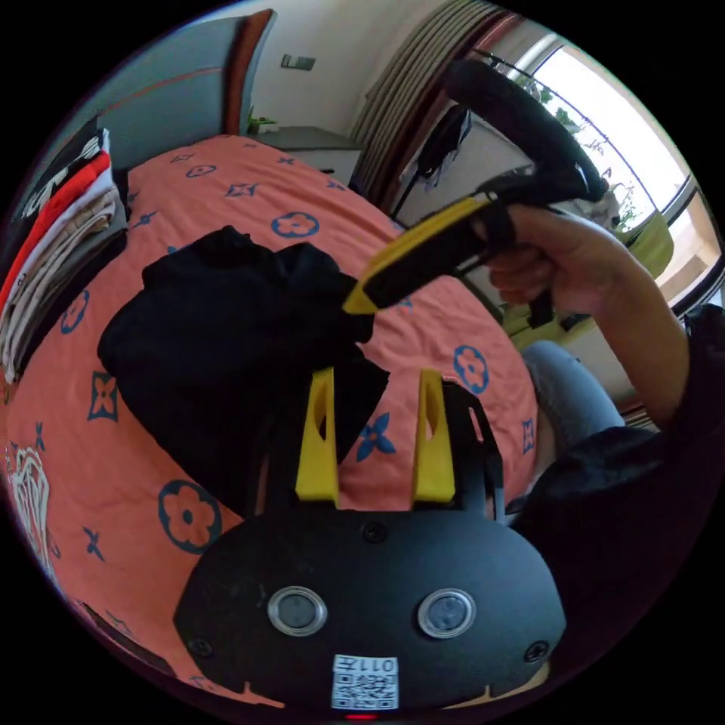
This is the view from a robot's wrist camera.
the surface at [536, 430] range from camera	0.304 meters.
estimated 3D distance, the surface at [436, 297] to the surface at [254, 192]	0.345 meters.
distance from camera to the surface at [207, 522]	0.115 meters.
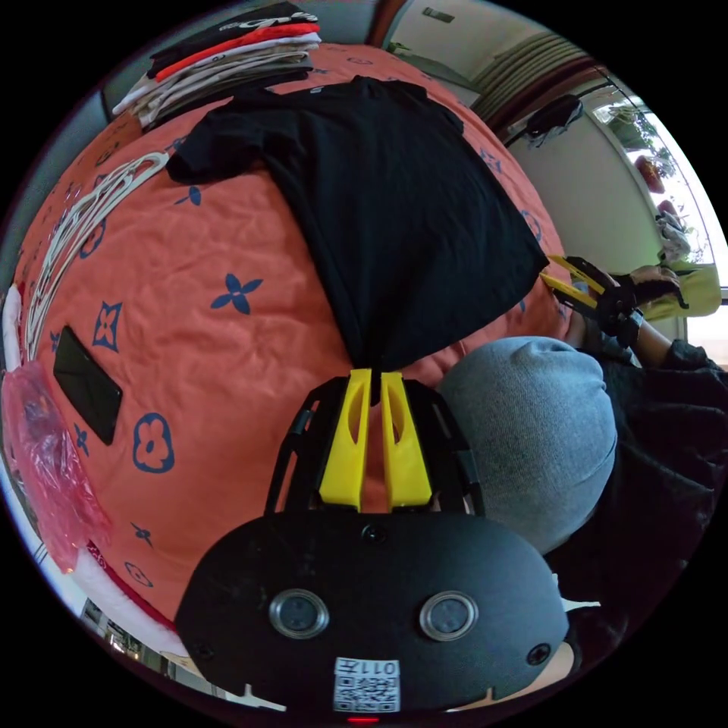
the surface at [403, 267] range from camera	0.209 meters.
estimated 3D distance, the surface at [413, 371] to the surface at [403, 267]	0.110 meters.
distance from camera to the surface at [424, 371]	0.220 meters.
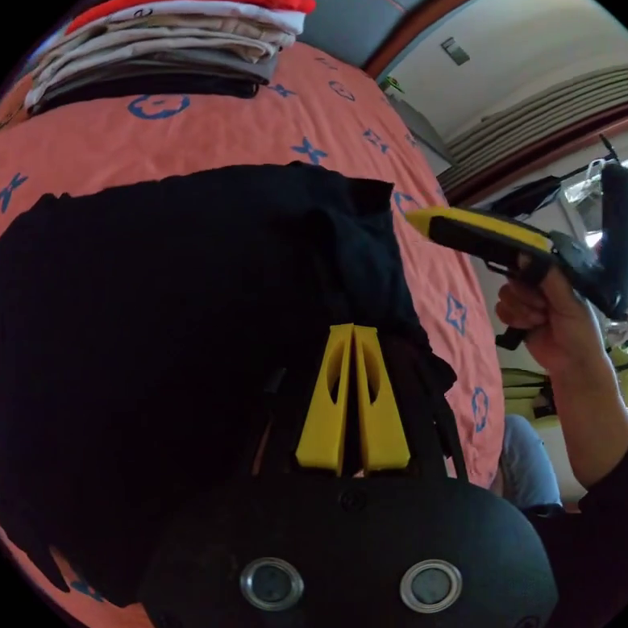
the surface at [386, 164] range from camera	0.303 meters.
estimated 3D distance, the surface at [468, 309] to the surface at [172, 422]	0.378 meters.
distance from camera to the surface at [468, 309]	0.298 meters.
